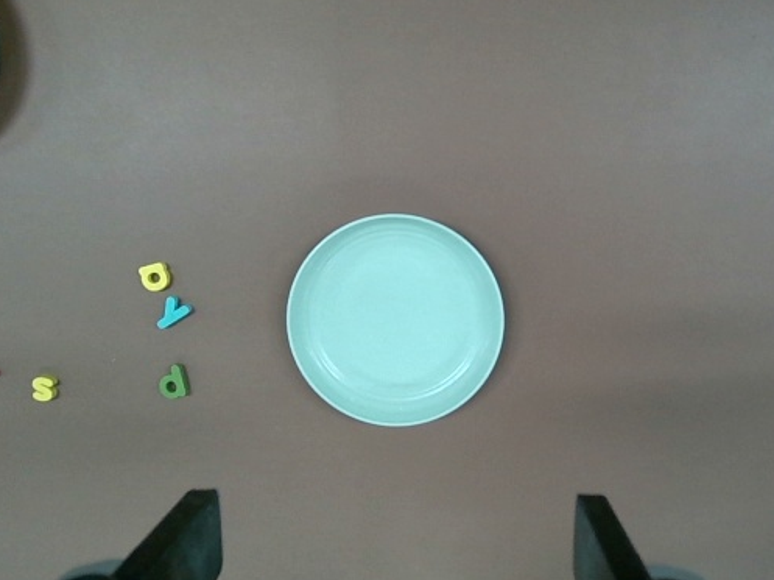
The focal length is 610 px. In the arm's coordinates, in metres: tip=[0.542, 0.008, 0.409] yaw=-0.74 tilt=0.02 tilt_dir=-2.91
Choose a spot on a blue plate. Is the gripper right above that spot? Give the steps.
Blue plate: pixel (396, 309)
Spot straight below the gripper: (432, 293)
Offset right in the picture ≈ -0.035 m
Offset up in the picture ≈ -0.015 m
Picture right, in the arm's axes = (cos(yaw), sin(yaw)) = (cos(-0.74), sin(-0.74)) = (0.738, -0.674)
Picture up, in the arm's axes = (-sin(yaw), cos(yaw)) = (0.674, 0.738)
Move = offset right × picture right + offset up × picture up = -0.035 × (0.738, -0.674) + (-0.015) × (0.674, 0.738) = (-0.036, 0.013) m
Target = tip + move = (0.542, 0.008) + (-0.036, 0.013) = (0.506, 0.021) m
Length of the move = √((-0.036)² + 0.013²) = 0.038 m
Lined up (within 0.02 m)? 0.038 ≥ 0.02, so no
